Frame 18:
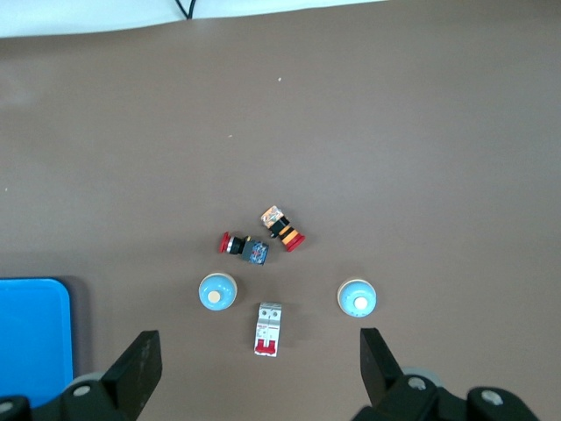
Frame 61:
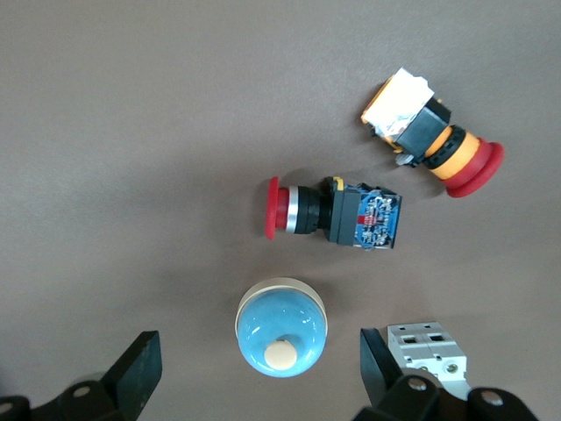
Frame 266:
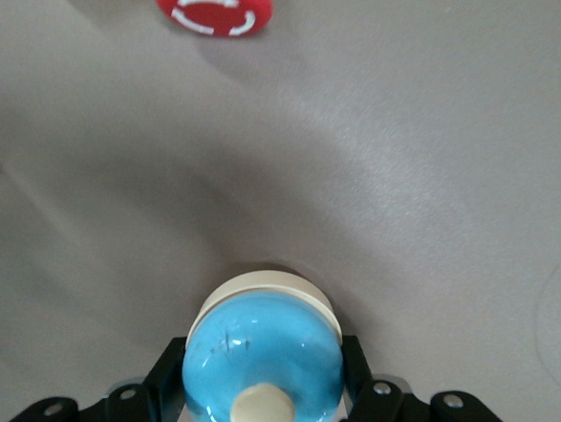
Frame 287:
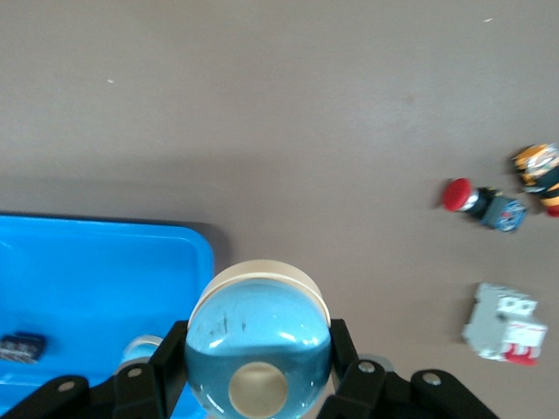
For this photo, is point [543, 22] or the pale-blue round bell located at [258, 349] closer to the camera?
the pale-blue round bell located at [258, 349]
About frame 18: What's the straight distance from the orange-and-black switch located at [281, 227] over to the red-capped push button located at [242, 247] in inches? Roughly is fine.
3 in
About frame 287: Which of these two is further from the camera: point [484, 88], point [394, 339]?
point [394, 339]
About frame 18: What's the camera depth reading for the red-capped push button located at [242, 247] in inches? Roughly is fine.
22 in
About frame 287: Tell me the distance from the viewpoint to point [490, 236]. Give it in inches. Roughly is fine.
15 in
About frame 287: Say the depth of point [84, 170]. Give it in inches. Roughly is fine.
15 in
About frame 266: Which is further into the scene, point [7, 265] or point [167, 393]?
point [7, 265]
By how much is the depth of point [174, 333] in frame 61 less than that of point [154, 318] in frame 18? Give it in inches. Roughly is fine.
13 in
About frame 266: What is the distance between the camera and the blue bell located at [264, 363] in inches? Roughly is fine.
5 in
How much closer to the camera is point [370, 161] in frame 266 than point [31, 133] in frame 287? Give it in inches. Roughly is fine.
9 in
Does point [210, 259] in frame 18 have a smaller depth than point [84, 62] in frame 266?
nope
